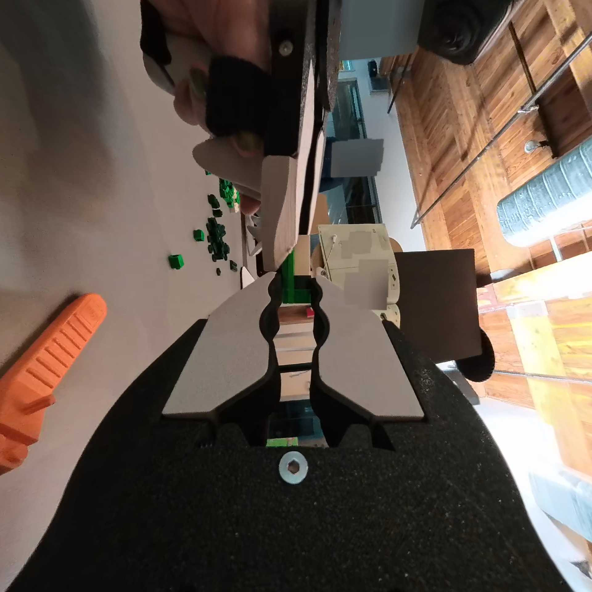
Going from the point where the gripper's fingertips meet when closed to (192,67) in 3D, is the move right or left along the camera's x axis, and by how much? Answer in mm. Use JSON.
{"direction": "left", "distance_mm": 54}

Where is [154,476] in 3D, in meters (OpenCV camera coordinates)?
(-0.027, 0.035, 0.048)

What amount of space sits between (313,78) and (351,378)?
0.131 metres

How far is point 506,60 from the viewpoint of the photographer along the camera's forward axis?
284.2 centimetres

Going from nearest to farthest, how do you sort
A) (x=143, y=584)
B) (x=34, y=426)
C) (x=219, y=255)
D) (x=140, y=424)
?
1. (x=143, y=584)
2. (x=140, y=424)
3. (x=34, y=426)
4. (x=219, y=255)

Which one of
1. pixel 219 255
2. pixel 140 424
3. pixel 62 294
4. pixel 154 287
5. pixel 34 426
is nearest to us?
pixel 140 424

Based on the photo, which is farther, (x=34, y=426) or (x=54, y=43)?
(x=54, y=43)

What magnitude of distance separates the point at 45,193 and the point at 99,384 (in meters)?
0.090

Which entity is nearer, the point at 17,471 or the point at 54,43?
the point at 17,471

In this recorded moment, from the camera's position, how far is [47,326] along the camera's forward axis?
0.102 metres

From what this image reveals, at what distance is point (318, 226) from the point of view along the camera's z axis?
54.0cm

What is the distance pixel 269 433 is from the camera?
387.8 centimetres

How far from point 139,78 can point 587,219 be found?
8.160 ft

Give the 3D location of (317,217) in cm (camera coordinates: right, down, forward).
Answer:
(17.3, -63.8, 202.9)

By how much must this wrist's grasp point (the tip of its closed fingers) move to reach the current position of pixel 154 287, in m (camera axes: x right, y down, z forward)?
(-0.104, 0.003, 0.038)

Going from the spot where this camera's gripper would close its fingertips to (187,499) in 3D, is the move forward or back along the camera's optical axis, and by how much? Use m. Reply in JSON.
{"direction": "back", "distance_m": 0.098}

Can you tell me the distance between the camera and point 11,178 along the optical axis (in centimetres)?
9.3

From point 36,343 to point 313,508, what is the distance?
0.375 feet

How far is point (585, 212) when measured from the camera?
1.572 m

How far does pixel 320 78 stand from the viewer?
12.5cm

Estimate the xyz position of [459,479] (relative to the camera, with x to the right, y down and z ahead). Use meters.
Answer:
(0.034, 0.038, 0.051)

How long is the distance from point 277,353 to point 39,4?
3.925 m

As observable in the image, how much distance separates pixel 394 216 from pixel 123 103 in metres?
4.703

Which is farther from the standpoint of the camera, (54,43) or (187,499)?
(54,43)

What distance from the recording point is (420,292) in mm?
603

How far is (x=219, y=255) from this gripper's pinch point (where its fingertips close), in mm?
220

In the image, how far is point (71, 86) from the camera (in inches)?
4.89
